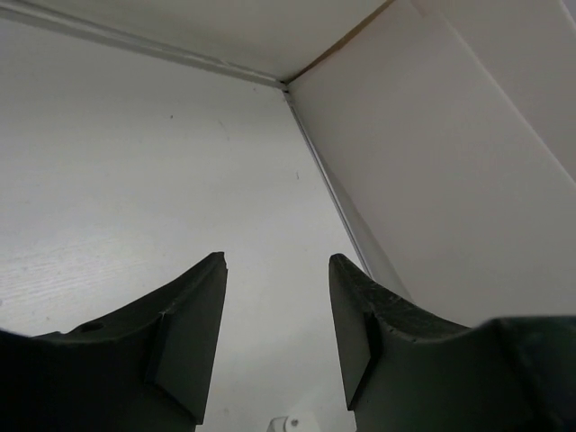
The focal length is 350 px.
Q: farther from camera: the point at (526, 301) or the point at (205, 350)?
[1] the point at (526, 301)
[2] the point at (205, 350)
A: 1
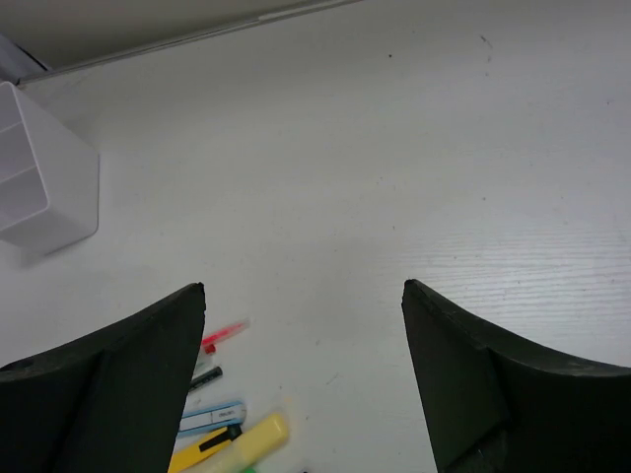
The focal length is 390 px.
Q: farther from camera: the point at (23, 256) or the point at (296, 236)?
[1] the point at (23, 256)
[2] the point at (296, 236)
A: 1
